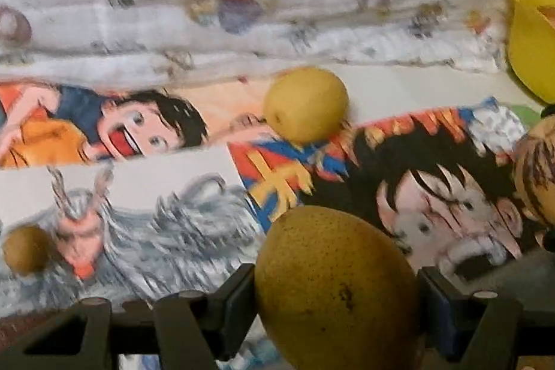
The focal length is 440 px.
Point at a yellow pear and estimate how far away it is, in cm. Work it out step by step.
Location: (307, 105)
Opposite edges: (262, 115), (348, 97)
Size in the image = √((348 - 262)² + (115 - 97)²) = 88 px
Real size ≈ 6.2 cm
Distance from the camera = focal length · real size / size in the image = 440 · 6.2 / 88 = 31.0 cm
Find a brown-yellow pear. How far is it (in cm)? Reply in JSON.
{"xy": [334, 291], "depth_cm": 12.5}
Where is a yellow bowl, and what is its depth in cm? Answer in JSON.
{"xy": [543, 51], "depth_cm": 41.2}
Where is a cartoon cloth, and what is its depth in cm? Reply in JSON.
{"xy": [166, 195], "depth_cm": 26.4}
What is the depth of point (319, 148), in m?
0.326
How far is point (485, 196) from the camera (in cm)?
32.4
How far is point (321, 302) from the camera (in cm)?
12.4
